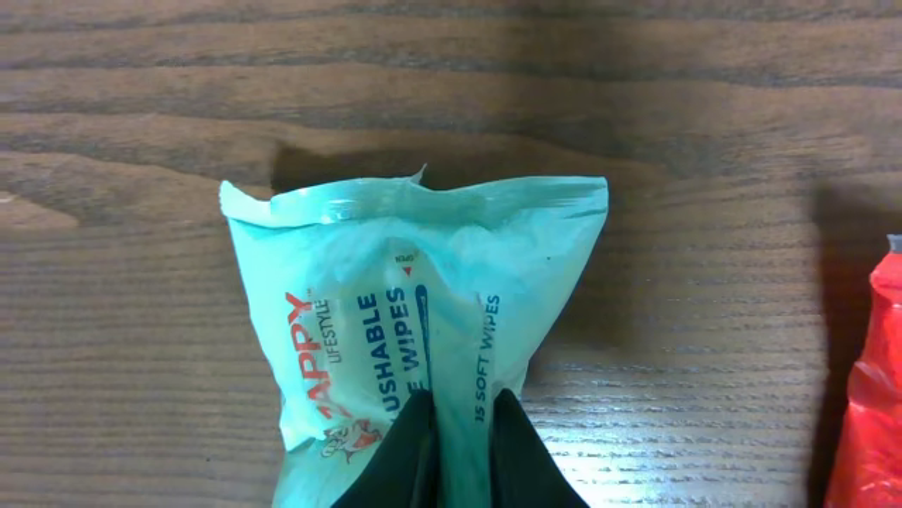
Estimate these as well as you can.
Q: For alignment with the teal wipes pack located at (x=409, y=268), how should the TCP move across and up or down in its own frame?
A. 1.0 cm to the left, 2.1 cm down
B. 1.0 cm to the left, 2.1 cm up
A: B
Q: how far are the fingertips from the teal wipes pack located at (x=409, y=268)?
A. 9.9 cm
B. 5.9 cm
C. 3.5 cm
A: C
